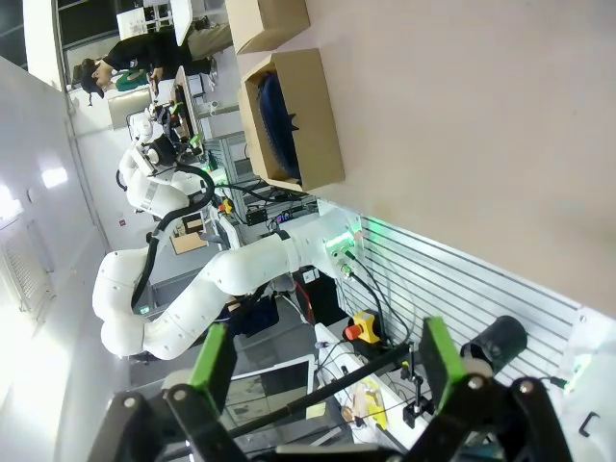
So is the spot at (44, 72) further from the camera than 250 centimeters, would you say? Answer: yes
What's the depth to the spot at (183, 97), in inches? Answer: 81.4 inches
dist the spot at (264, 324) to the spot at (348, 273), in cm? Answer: 223.4 centimeters
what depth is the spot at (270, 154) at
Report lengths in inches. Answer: 28.7 inches
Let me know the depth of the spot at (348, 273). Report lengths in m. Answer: 0.923 meters
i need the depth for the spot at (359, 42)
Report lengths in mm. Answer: 437 millimeters
